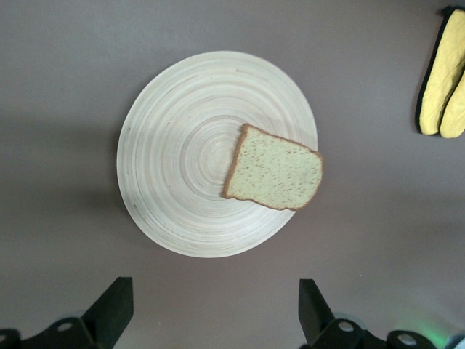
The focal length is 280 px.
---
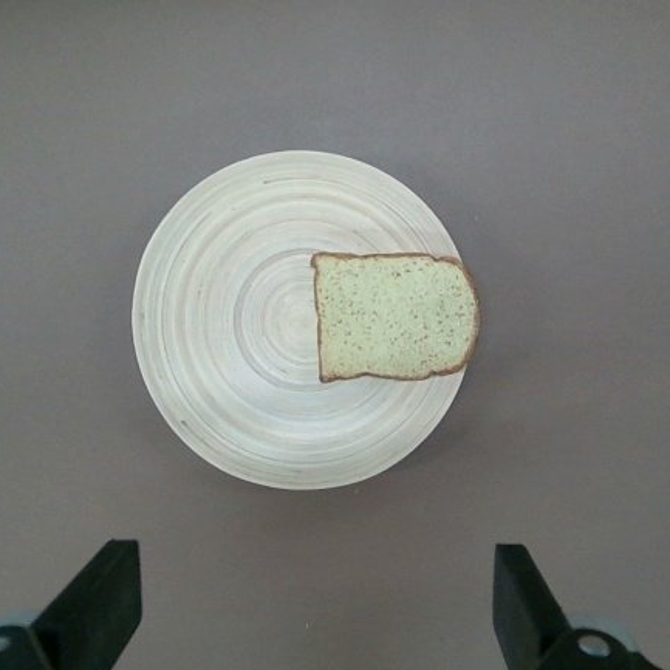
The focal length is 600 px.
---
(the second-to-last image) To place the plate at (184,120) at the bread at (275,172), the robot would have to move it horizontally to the right in the image.
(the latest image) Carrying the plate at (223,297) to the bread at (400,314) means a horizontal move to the right in the frame.
